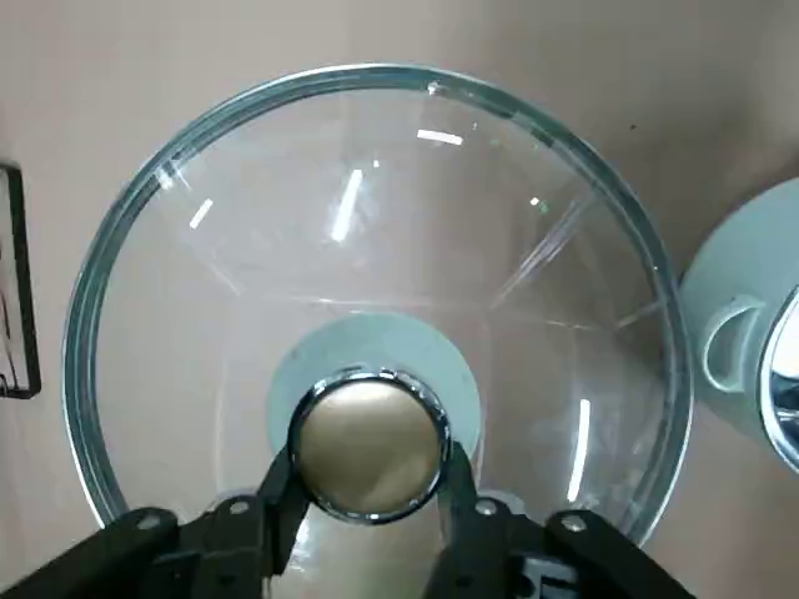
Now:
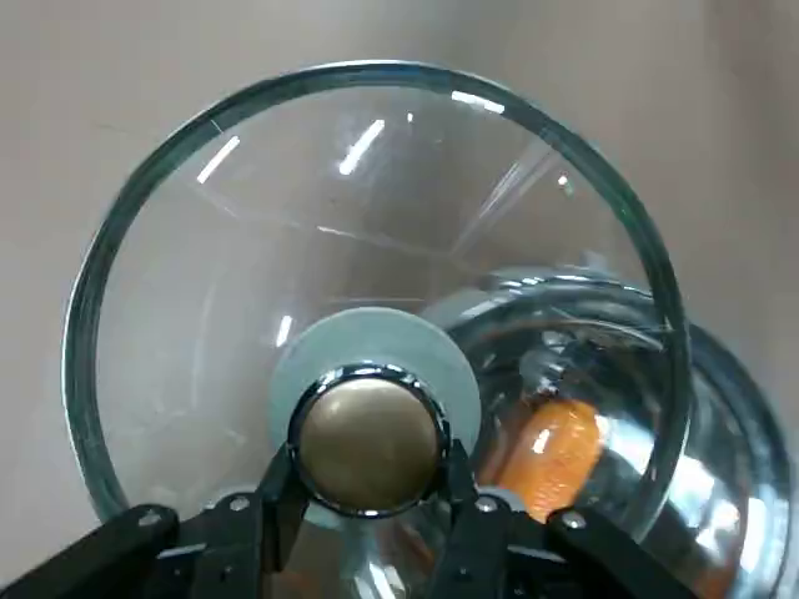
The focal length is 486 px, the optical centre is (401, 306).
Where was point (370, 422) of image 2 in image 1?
moved
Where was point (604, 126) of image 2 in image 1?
out of view
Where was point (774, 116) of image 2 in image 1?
out of view
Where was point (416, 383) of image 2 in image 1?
moved
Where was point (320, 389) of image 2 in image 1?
moved
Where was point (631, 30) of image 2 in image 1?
out of view
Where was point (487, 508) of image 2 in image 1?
on the gripper
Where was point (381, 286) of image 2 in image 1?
[676, 194]
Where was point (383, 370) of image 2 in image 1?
moved
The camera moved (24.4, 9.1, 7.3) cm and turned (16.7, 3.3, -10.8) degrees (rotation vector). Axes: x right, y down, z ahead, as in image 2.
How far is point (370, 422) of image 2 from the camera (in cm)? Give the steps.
In image 1: it moved, so can't triangulate
Estimated depth: about 13.1 cm
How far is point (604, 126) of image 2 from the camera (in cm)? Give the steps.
In image 1: out of view, so can't triangulate
Estimated depth: about 38.0 cm
